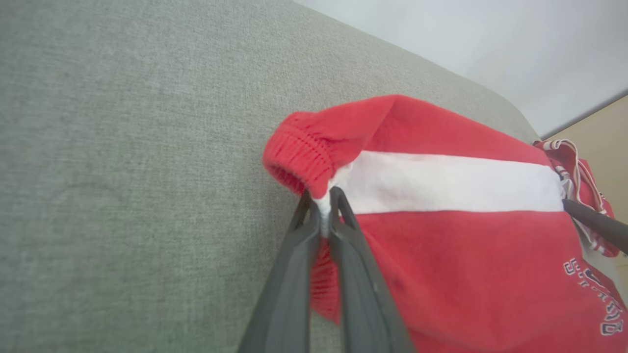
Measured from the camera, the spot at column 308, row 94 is 0.176 meters away.
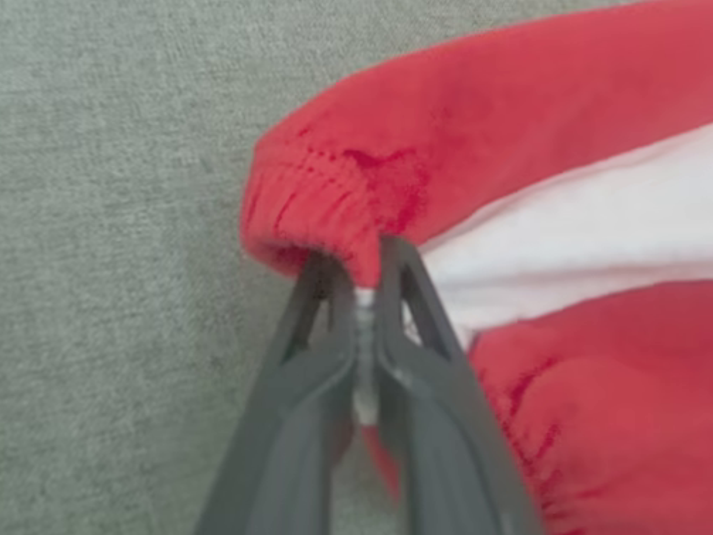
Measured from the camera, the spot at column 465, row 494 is 0.066 meters away.
